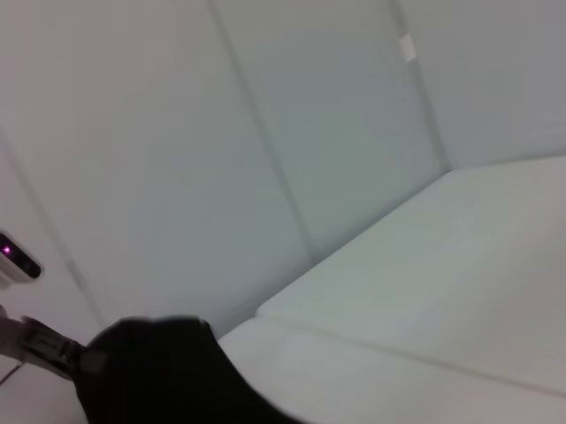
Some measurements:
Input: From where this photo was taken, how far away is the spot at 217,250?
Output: About 36.0 inches
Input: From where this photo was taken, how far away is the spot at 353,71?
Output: About 40.1 inches
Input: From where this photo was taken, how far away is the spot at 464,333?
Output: About 23.7 inches
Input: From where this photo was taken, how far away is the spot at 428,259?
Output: About 31.9 inches
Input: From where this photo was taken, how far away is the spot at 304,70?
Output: About 38.0 inches
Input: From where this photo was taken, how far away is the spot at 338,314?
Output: About 30.4 inches
